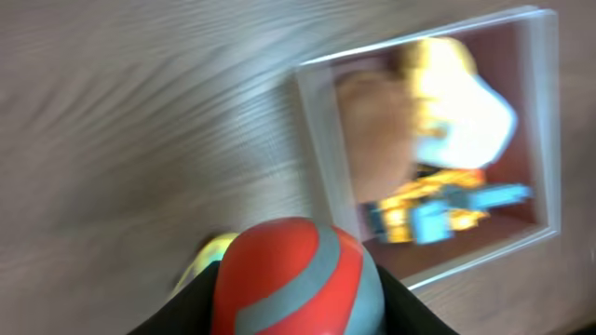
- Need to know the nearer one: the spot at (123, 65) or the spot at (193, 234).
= spot at (123, 65)
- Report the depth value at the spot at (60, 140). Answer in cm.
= 25.0
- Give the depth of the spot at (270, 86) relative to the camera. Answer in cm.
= 28.2
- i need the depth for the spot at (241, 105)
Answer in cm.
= 27.9
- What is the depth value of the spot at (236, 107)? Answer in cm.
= 27.8
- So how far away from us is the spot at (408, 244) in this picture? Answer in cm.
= 29.4
